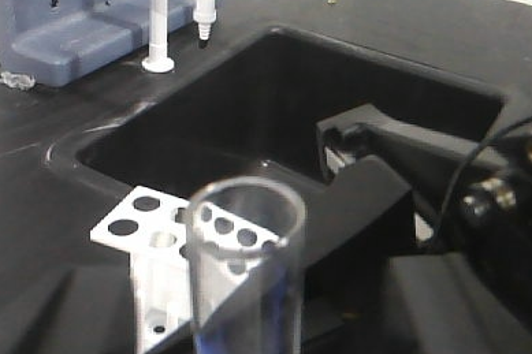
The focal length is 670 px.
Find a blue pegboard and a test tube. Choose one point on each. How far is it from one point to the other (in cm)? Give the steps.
Blue pegboard: at (67, 17), depth ≈ 94.2 cm
Test tube: at (244, 222), depth ≈ 11.8 cm
Gap across the image ≈ 32.3 cm
Depth gap = 94.2 - 11.8 = 82.4 cm
Total distance = √(gap across the image² + depth gap²) = √(32.3² + 82.4²) = 88.5 cm
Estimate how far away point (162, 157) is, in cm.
92.7
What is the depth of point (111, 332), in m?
0.104
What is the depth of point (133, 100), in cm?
87.1
